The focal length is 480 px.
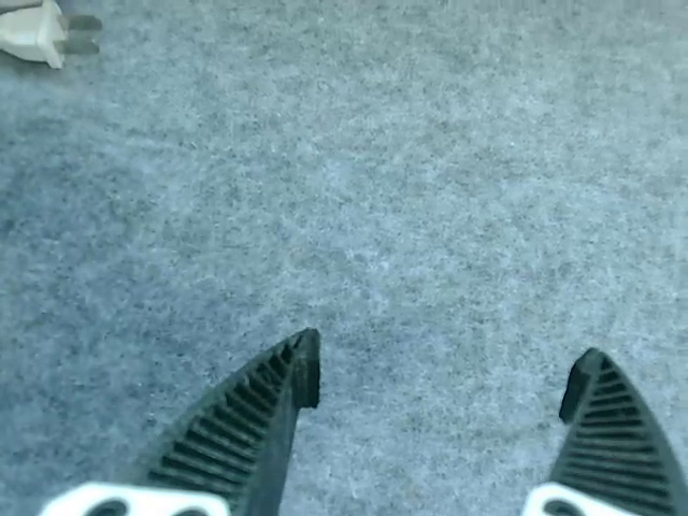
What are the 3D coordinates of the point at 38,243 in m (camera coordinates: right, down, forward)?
(-0.109, -0.005, 0.166)

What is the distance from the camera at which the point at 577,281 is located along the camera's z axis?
180mm

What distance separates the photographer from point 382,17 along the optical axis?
21.7 centimetres

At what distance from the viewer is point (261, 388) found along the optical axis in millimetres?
101

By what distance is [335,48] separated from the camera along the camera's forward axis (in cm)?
20.8

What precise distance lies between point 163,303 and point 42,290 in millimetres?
40

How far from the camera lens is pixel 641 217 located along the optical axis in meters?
0.19

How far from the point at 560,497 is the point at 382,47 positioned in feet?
0.62

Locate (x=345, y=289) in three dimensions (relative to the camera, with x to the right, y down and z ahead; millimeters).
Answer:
(-4, 11, 169)

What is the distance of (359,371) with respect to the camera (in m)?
0.16

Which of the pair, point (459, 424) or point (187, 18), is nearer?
point (459, 424)

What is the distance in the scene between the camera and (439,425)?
0.516ft

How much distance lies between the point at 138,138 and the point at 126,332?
74 mm

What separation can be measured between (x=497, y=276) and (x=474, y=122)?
6.8 cm

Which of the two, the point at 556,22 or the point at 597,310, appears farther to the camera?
the point at 556,22

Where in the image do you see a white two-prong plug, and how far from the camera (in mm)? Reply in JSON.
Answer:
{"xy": [42, 32], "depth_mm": 178}

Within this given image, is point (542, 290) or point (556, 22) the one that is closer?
point (542, 290)

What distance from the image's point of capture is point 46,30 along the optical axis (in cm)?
18.1
